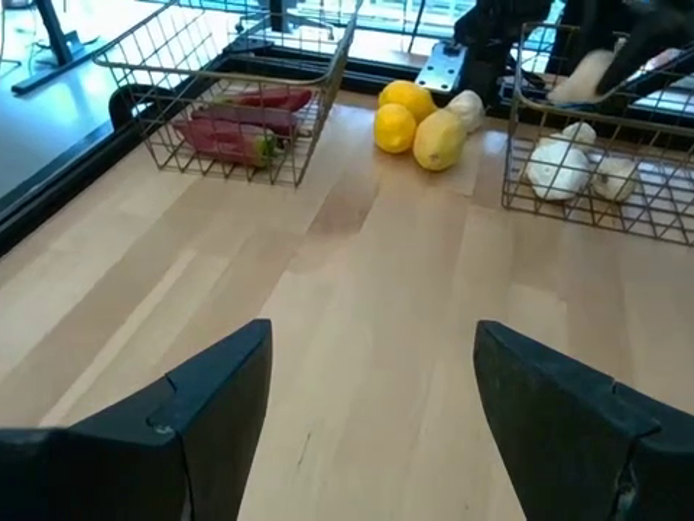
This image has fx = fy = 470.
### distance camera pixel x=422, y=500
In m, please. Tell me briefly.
I'd say 0.277 metres.

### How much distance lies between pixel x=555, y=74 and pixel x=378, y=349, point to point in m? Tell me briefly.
0.522 metres or so.

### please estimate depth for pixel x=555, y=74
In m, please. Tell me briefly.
Maybe 0.660 metres.

